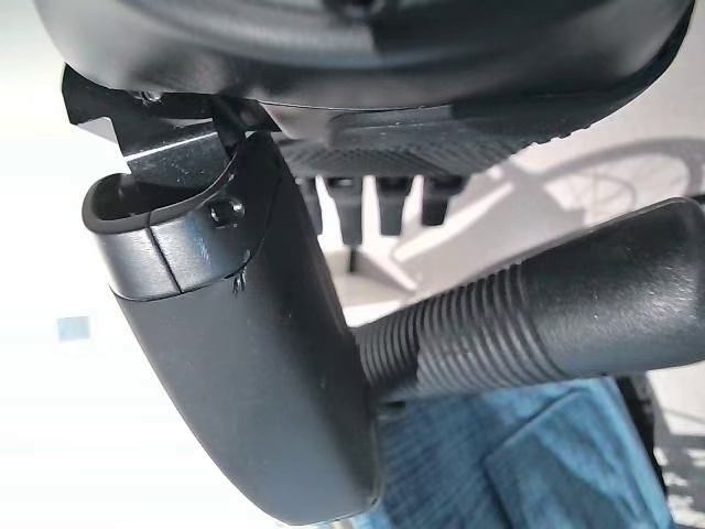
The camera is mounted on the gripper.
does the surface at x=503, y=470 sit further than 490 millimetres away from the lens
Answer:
No.
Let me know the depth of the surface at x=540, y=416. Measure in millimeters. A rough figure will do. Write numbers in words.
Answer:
Two hundred ninety-eight millimetres.
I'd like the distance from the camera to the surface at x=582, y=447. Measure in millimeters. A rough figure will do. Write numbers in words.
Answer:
Three hundred four millimetres.
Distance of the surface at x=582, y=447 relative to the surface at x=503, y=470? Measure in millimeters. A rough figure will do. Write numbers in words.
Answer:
One hundred thirteen millimetres.
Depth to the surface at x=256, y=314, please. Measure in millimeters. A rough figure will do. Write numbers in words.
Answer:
Sixty-one millimetres.
